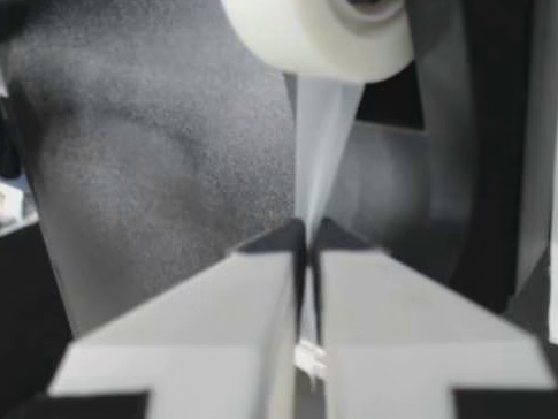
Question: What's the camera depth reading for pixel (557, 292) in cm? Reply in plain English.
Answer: The camera is 18.7 cm from pixel (557, 292).

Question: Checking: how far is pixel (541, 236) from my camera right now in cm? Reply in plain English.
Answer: Maybe 17.7 cm.

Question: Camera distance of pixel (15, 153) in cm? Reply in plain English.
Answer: The camera is 70.8 cm from pixel (15, 153).

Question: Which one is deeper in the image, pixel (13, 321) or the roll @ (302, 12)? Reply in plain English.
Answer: Pixel (13, 321) is more distant.

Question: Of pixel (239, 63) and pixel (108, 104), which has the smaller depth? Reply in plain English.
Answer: Pixel (239, 63) is closest.

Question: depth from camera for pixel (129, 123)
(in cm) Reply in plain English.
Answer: Around 31.2 cm.

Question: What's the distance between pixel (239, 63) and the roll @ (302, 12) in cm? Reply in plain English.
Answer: I'd say 11.8 cm.

